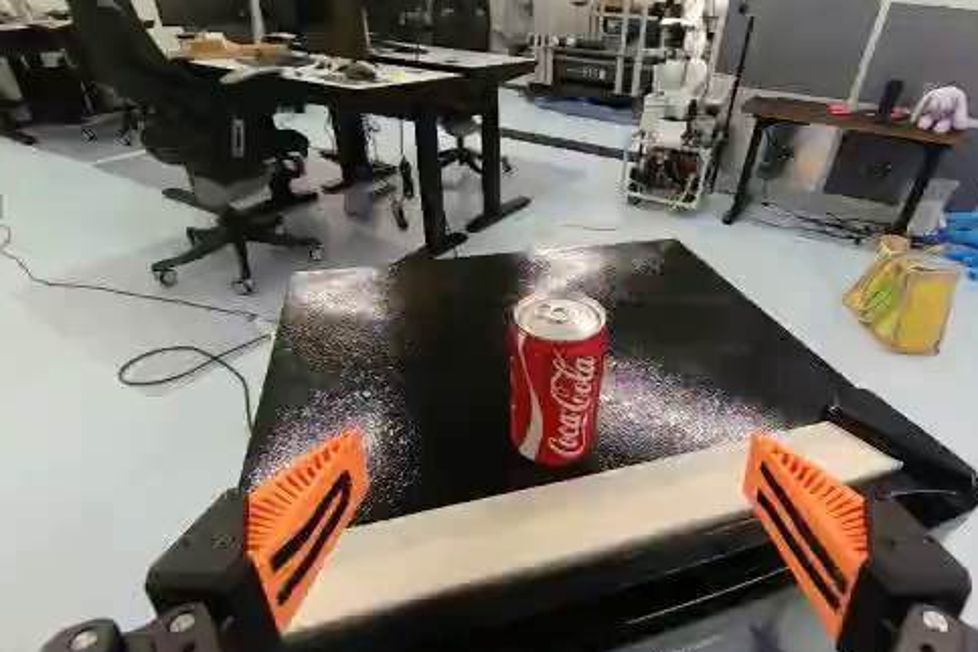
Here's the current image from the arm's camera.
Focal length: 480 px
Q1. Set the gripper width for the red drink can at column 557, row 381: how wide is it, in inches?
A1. ~2.2 inches

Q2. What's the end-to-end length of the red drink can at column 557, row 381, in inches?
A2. ~4.4 inches

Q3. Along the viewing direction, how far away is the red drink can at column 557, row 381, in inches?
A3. ~11.0 inches

